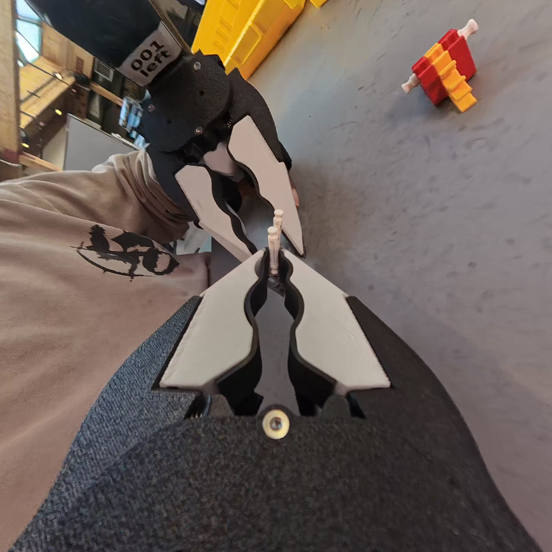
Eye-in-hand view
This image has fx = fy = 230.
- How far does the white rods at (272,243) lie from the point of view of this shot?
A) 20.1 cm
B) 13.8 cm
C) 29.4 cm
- B
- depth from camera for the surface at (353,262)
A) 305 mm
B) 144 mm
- B
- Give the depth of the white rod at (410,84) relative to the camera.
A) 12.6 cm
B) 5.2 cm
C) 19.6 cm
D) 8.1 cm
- A
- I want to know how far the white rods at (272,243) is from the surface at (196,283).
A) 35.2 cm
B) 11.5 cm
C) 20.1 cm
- C
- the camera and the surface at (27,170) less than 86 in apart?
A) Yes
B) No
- B
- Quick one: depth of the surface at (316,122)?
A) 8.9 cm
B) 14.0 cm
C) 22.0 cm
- C
